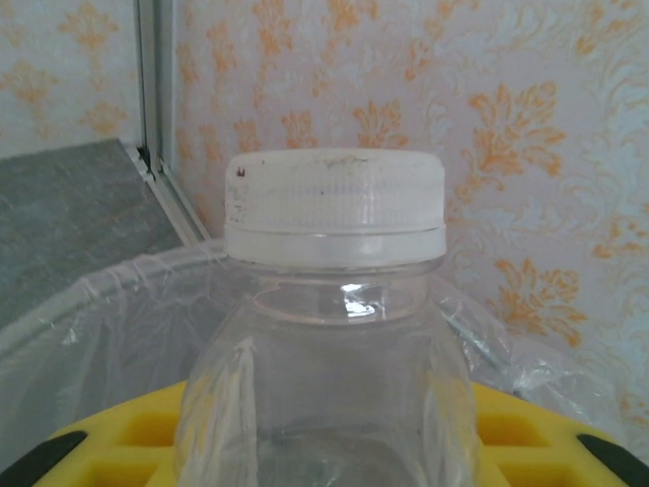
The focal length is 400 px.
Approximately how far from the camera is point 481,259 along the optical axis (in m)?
0.241

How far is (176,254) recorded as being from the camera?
6.74 inches

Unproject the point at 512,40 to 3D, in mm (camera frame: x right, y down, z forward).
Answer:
(87, -95, 187)

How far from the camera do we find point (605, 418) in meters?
0.209

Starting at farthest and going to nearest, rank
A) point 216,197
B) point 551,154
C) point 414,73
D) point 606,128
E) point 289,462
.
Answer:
point 216,197, point 414,73, point 551,154, point 606,128, point 289,462

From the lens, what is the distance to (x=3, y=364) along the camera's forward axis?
0.423ft

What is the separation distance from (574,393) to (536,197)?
11.0 centimetres

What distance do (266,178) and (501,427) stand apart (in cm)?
6.1

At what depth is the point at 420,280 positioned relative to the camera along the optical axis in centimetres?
8.0

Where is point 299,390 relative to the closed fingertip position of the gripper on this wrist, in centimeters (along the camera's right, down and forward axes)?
(-0.5, -1.0, -2.6)

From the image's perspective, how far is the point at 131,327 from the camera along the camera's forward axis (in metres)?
0.148

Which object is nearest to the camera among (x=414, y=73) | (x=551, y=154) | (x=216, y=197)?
(x=551, y=154)

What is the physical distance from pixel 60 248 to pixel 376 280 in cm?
48.5

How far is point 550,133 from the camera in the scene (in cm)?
18.8

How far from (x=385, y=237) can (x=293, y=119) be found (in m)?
0.288

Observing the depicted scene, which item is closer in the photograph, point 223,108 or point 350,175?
point 350,175

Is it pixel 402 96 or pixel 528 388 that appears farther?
pixel 402 96

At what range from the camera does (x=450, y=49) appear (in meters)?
0.211

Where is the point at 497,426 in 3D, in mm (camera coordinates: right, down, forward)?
(30, 33, 70)

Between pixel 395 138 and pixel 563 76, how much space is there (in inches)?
4.14

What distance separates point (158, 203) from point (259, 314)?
499 mm

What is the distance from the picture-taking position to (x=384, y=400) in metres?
0.066

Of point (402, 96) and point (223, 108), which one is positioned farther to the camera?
point (223, 108)

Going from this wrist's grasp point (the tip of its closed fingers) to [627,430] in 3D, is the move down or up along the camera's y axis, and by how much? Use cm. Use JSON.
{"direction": "down", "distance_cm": 6.4}

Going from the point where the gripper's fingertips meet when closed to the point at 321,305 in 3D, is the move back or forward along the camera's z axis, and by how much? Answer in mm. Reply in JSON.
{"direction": "back", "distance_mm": 19}

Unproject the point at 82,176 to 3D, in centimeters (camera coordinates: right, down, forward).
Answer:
(-32.0, -8.3, 51.1)

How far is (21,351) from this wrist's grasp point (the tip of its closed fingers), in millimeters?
113
